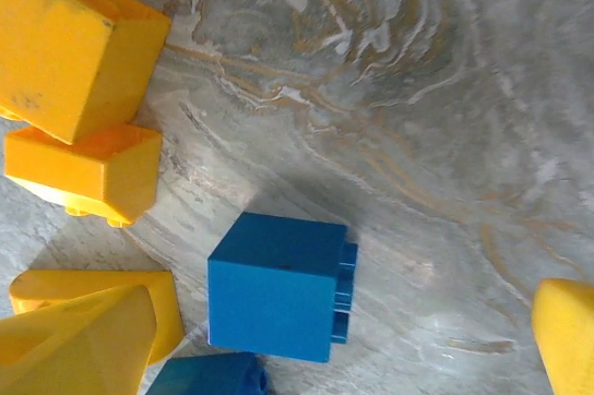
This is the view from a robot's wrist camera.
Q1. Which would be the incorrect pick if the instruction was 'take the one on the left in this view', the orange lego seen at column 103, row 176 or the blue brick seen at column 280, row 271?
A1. the blue brick

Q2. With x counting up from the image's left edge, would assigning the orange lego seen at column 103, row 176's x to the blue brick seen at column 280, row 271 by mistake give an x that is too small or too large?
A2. too small

